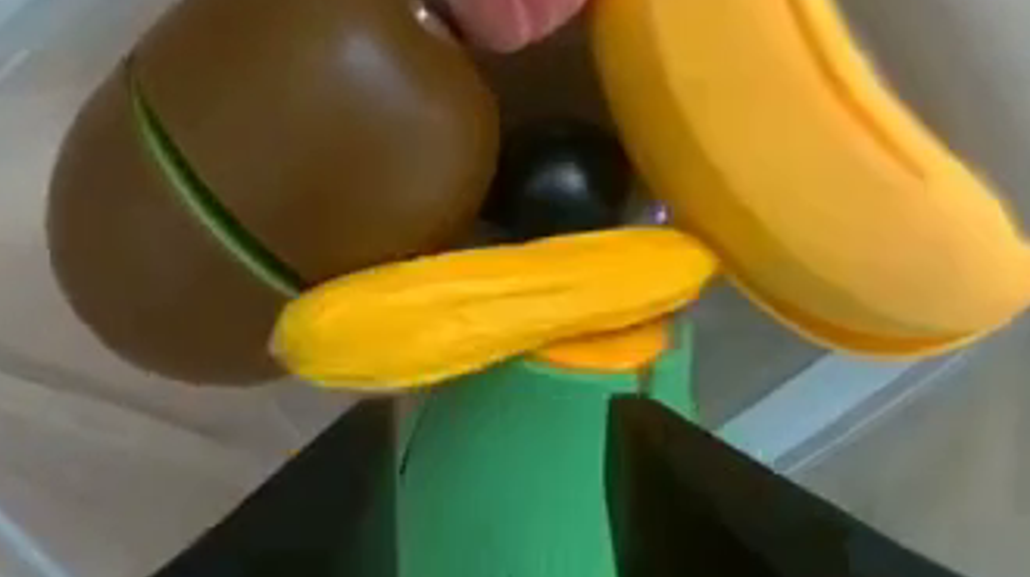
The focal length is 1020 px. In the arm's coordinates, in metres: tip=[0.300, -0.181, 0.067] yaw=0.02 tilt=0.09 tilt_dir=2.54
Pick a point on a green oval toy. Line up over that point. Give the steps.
Green oval toy: at (510, 559)
Where the gripper would land: (514, 349)
Gap right in the picture ≈ 0.000 m
Gap up in the picture ≈ -0.034 m
Picture right, in the arm's axes = (cos(yaw), sin(yaw)) = (cos(0.02), sin(0.02)) = (1.000, 0.020)
Picture up, in the arm's axes = (-sin(yaw), cos(yaw)) = (-0.020, 1.000)
Move = gap right × picture right + gap up × picture up = 0.000 × (1.000, 0.020) + (-0.034) × (-0.020, 1.000) = (0.001, -0.034) m
Target = tip + move = (0.300, -0.181) + (0.001, -0.034) = (0.301, -0.215) m
Length of the move = √(0.001² + (-0.034)²) = 0.034 m
Lined up before the move (within 0.02 m)? 0.034 ≥ 0.02, so no
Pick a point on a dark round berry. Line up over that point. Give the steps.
Dark round berry: at (563, 179)
Where the gripper would land: (514, 349)
Gap right in the picture ≈ 0.007 m
Gap up in the picture ≈ 0.017 m
Picture right, in the arm's axes = (cos(yaw), sin(yaw)) = (cos(0.02), sin(0.02)) = (1.000, 0.020)
Picture up, in the arm's axes = (-sin(yaw), cos(yaw)) = (-0.020, 1.000)
Move = gap right × picture right + gap up × picture up = 0.007 × (1.000, 0.020) + 0.017 × (-0.020, 1.000) = (0.007, 0.017) m
Target = tip + move = (0.300, -0.181) + (0.007, 0.017) = (0.307, -0.164) m
Length of the move = √(0.007² + 0.017²) = 0.018 m
Lined up before the move (within 0.02 m)? 0.018 < 0.02, so yes
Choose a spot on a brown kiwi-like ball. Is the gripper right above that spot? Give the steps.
Brown kiwi-like ball: at (260, 154)
Where the gripper would land: (514, 349)
Gap right in the picture ≈ -0.031 m
Gap up in the picture ≈ 0.026 m
Picture right, in the arm's axes = (cos(yaw), sin(yaw)) = (cos(0.02), sin(0.02)) = (1.000, 0.020)
Picture up, in the arm's axes = (-sin(yaw), cos(yaw)) = (-0.020, 1.000)
Move = gap right × picture right + gap up × picture up = -0.031 × (1.000, 0.020) + 0.026 × (-0.020, 1.000) = (-0.032, 0.025) m
Target = tip + move = (0.300, -0.181) + (-0.032, 0.025) = (0.268, -0.156) m
Length of the move = √((-0.032)² + 0.025²) = 0.041 m
Lined up (within 0.02 m)? 0.041 ≥ 0.02, so no
